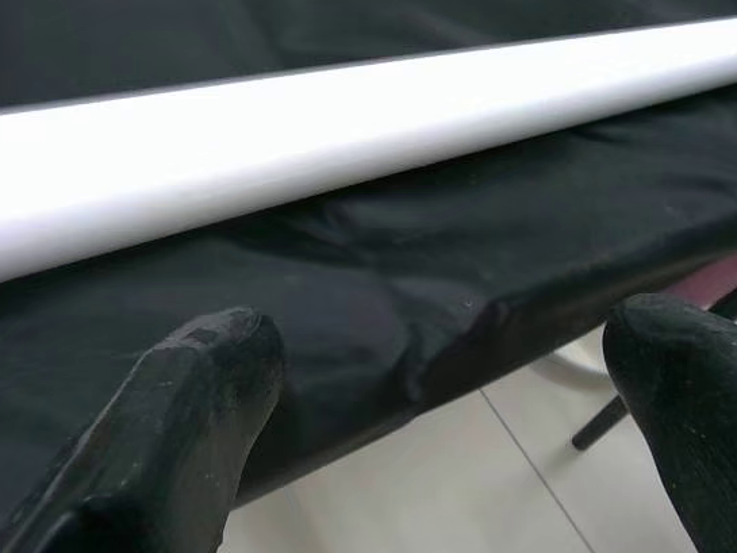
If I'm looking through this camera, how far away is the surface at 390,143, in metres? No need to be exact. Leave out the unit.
0.14

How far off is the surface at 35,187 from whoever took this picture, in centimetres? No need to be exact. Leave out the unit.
11

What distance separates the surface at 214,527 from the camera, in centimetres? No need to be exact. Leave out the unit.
7

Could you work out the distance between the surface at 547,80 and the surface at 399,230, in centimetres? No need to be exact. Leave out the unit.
7

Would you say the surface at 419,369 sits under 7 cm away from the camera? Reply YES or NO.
NO

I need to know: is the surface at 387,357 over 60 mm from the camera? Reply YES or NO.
YES

